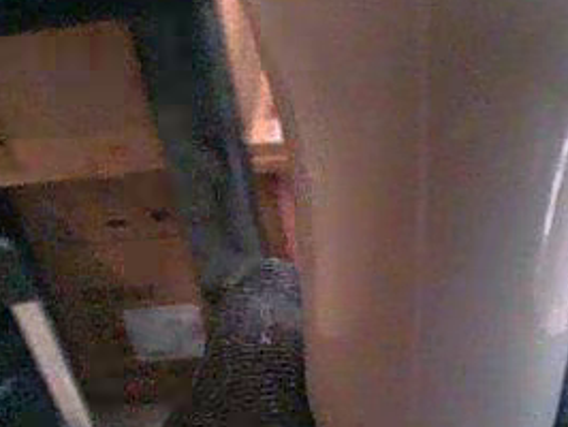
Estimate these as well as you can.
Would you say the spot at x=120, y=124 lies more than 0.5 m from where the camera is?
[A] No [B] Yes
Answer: B
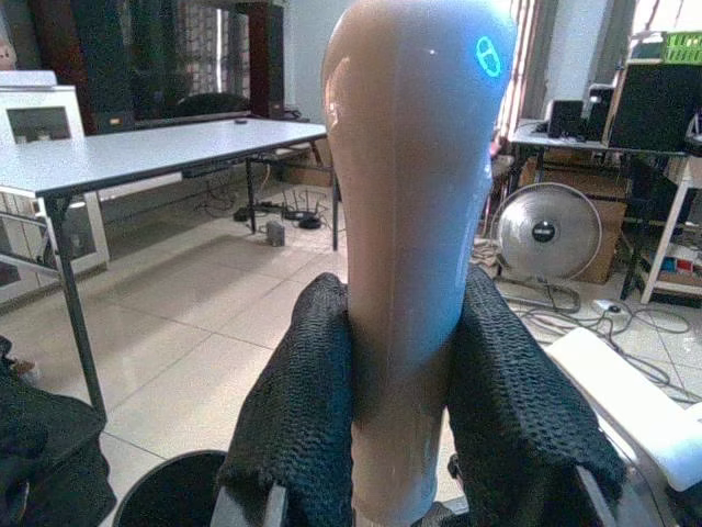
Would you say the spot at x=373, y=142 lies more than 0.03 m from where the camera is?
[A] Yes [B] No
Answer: A
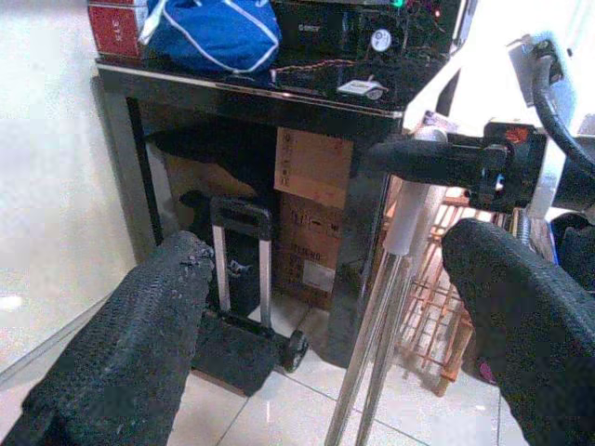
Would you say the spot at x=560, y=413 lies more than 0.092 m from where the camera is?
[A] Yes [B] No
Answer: B
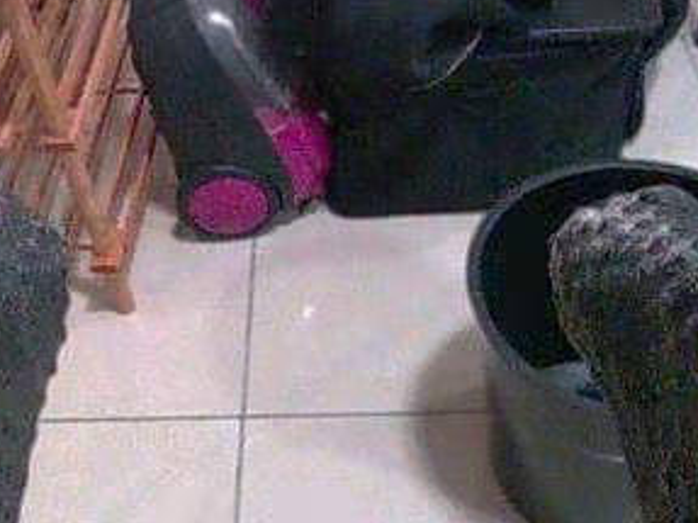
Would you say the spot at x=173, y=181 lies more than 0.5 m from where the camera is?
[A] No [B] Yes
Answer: B
